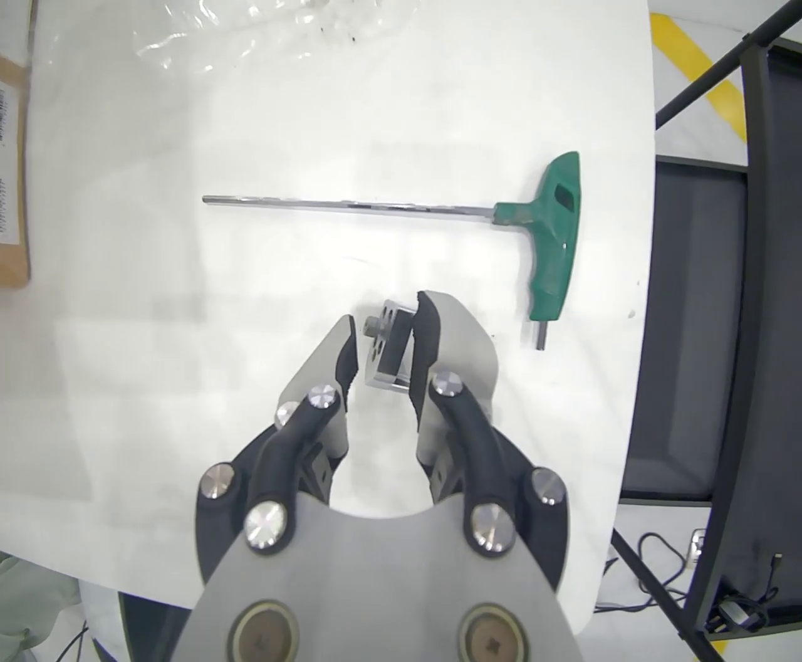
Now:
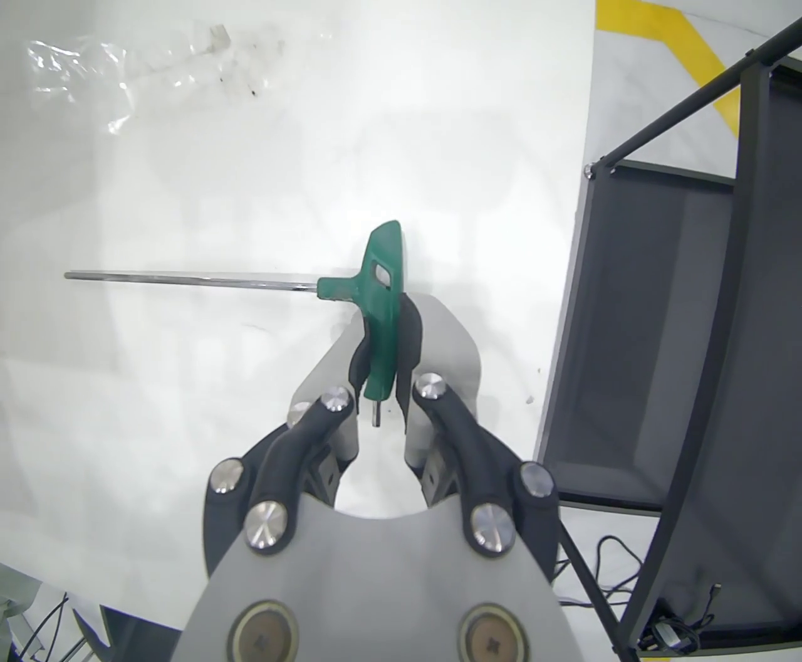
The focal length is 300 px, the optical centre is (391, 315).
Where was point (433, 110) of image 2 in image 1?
[520, 48]
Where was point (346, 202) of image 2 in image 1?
[444, 131]
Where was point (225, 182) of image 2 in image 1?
[326, 119]
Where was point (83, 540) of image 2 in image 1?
[145, 520]
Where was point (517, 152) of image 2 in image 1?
[596, 83]
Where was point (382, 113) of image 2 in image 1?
[474, 52]
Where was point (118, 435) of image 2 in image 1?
[200, 388]
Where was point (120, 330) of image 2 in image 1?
[211, 273]
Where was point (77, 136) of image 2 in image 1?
[171, 86]
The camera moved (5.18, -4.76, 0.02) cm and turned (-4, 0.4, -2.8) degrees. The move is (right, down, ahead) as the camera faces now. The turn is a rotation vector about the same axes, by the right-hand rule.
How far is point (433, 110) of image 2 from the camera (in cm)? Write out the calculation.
Same point in image 1: (520, 48)
Lens distortion: too large to triangulate
Depth ≈ 13.1 cm
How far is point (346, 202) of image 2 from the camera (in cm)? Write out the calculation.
Same point in image 1: (444, 131)
Lens distortion: small
Corrected for the turn = (444, 131) rotated by (4, -0.4, 2.8) degrees = (454, 104)
Disparity in x = 454 - 346 = 108 px
Pixels from centre = 454 - 391 = 63 px
Depth = (focal length × move right - pixels from centre × move ahead) / disparity = (300 × 5.18 - 63 × 0.02) / 108 = (1554 - 1.26) / 108 = 1552.74 / 108 = 14.4 cm
